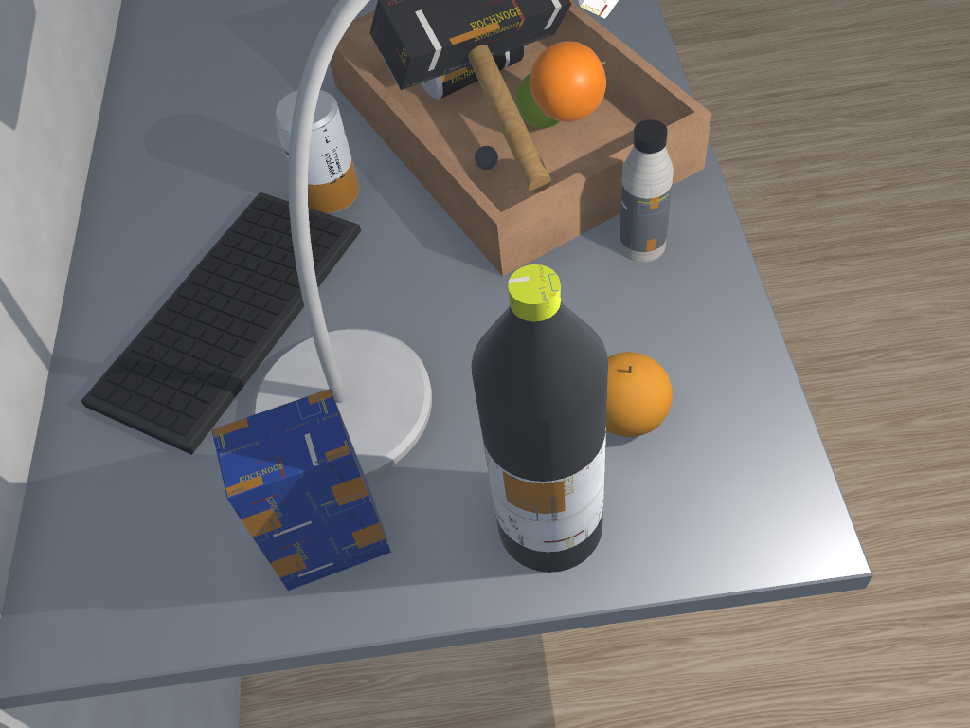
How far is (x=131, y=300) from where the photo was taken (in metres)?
0.984

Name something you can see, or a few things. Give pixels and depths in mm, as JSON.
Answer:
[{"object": "keyboard", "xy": [217, 326], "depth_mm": 932}, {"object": "box", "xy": [300, 489], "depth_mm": 672}]

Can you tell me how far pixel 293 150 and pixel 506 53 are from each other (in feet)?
1.778

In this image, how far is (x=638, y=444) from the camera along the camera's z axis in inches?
32.83

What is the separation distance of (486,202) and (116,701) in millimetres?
642

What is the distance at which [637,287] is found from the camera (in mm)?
936

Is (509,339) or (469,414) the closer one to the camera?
(509,339)

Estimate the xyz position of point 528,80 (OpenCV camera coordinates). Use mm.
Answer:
(47, -312, 1039)

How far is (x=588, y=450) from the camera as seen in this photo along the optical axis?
0.635m

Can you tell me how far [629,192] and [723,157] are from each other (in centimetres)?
116.7

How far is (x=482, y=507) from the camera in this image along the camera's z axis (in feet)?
2.660

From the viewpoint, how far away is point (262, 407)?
0.870 m

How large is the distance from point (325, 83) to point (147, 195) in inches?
10.17

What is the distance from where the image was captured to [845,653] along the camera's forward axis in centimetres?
136.1

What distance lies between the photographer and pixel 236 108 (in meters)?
1.152

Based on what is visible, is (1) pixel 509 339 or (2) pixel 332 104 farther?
(2) pixel 332 104

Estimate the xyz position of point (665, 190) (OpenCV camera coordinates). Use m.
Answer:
(0.168, -0.162, 0.881)

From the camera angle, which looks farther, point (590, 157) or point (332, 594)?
point (590, 157)
